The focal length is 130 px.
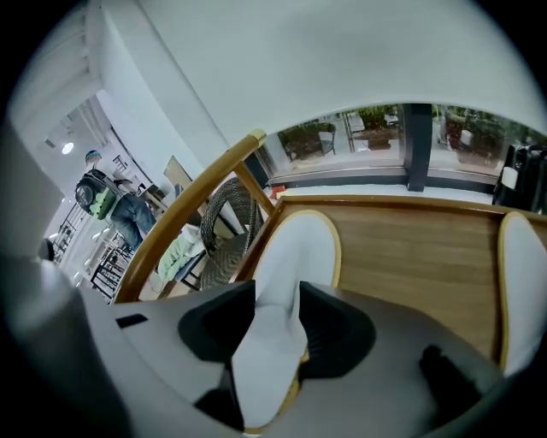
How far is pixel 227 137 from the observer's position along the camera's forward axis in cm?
64.9

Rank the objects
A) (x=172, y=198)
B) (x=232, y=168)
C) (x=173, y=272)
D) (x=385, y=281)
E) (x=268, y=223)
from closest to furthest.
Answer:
1. (x=385, y=281)
2. (x=232, y=168)
3. (x=268, y=223)
4. (x=173, y=272)
5. (x=172, y=198)

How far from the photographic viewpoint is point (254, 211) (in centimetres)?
38.6

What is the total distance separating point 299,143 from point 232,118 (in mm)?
534

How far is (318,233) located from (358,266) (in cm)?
6.1

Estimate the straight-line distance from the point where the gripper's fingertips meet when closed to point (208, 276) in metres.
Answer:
0.75

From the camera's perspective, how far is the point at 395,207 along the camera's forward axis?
5.26 inches

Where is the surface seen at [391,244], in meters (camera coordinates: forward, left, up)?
(0.118, -0.133, -0.030)

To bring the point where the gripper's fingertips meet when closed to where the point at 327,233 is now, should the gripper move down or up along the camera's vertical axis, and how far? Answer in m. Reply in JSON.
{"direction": "up", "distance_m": 0.035}

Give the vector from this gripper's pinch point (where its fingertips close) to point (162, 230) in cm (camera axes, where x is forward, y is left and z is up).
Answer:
(0.5, 11.5, 4.0)

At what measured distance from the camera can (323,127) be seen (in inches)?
27.28

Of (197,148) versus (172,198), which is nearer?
(197,148)

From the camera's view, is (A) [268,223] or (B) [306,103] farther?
(B) [306,103]

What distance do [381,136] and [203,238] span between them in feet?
3.90

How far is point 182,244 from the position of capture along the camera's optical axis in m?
0.71

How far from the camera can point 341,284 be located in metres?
0.13

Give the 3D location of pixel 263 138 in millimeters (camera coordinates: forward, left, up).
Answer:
(205, 22, 141)

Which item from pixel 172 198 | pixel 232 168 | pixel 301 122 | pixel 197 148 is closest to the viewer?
pixel 232 168

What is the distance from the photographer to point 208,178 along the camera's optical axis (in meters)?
0.15

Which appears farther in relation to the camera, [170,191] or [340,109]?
[170,191]

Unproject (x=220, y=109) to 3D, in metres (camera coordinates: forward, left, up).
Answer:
(0.515, 0.290, 0.564)

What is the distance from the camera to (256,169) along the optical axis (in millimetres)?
901

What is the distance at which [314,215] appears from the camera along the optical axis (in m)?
0.18

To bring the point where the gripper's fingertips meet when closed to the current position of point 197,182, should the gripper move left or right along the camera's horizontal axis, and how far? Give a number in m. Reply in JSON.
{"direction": "left", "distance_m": 0.089}

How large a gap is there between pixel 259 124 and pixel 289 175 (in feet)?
1.49

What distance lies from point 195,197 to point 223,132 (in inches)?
28.19

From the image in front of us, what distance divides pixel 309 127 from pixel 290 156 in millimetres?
310
